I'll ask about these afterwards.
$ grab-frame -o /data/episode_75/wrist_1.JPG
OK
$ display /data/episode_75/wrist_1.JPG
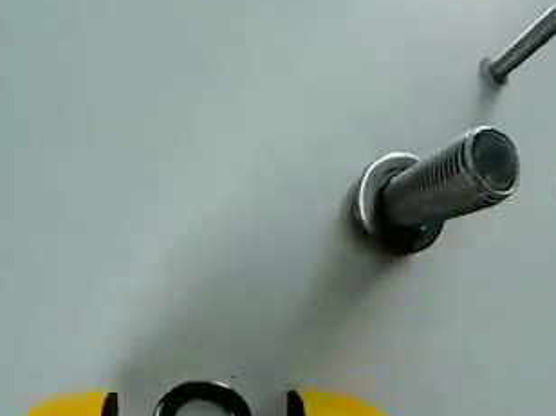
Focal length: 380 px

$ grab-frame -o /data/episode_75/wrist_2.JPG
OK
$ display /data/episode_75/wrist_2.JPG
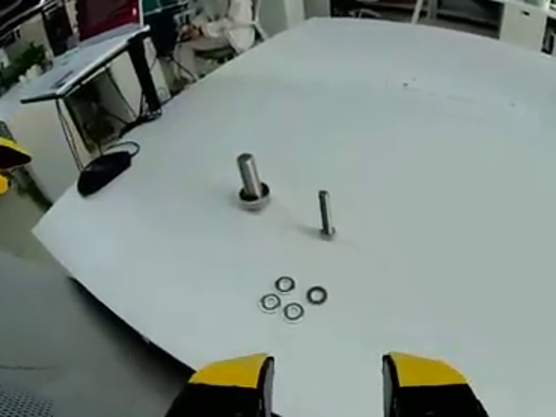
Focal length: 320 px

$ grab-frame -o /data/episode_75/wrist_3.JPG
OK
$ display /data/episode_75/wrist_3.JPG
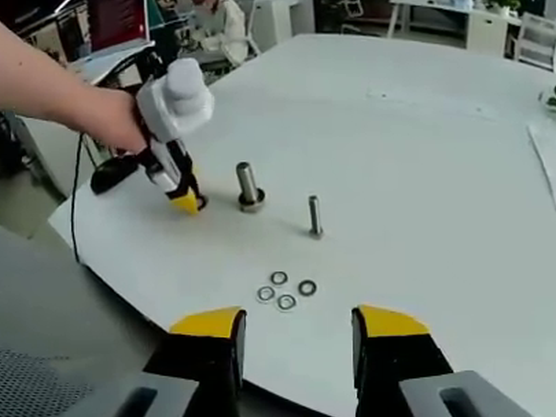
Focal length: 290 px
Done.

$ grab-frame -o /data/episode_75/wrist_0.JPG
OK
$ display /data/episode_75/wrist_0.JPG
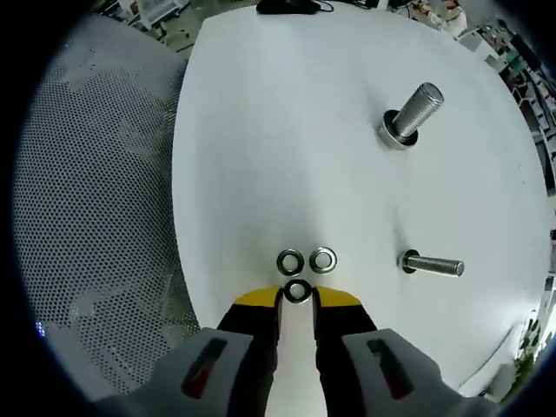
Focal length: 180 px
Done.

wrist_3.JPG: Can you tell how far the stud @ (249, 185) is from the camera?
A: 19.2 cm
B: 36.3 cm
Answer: B
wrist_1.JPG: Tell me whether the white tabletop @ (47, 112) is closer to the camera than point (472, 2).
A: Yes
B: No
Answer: A
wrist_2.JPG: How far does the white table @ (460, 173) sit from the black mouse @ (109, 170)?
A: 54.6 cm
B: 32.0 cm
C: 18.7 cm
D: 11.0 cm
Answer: A
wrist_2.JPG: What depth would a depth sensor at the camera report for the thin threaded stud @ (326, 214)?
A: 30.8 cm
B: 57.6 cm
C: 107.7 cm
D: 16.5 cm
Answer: A
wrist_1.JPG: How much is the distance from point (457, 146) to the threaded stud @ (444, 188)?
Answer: 1.2 cm
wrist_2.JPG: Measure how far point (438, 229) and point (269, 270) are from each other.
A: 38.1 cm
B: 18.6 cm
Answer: B
